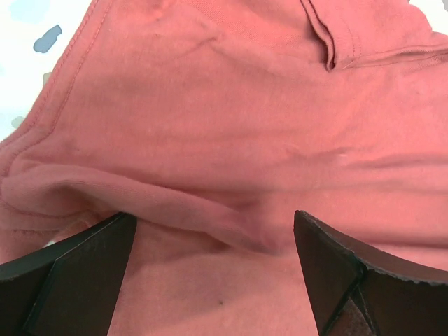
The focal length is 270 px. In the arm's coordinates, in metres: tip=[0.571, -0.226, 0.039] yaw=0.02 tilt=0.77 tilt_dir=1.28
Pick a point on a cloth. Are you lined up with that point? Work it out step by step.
Cloth: pixel (208, 119)
Spot straight below the gripper: (211, 212)
Error right in the picture ≈ 0.001 m
Error up in the picture ≈ 0.052 m
Picture right, in the arm's axes = (cos(yaw), sin(yaw)) = (cos(0.02), sin(0.02)) = (1.000, 0.020)
Picture up, in the arm's axes = (-sin(yaw), cos(yaw)) = (-0.020, 1.000)
Move = error right × picture right + error up × picture up = 0.001 × (1.000, 0.020) + 0.052 × (-0.020, 1.000) = (0.000, 0.052) m
New position = tip + move = (0.571, -0.226) + (0.000, 0.052) = (0.571, -0.174) m
Distance to move = √(0.000² + 0.052²) = 0.052 m
Lined up (within 0.02 m)? 0.052 ≥ 0.02, so no
